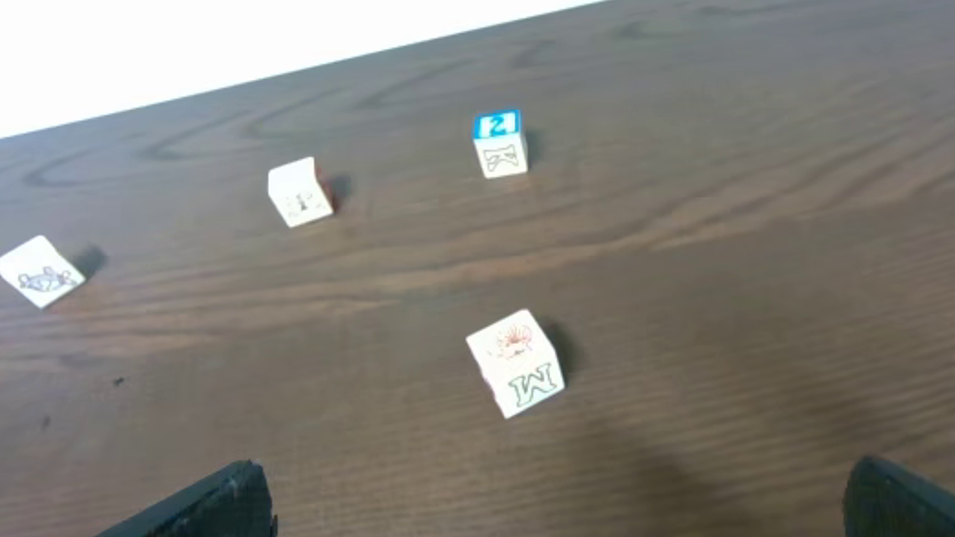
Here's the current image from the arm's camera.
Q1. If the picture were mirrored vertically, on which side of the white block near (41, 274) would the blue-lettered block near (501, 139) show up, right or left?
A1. right

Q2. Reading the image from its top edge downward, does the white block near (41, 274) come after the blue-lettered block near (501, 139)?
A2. yes

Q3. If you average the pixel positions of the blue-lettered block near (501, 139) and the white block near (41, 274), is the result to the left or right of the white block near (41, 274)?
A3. right

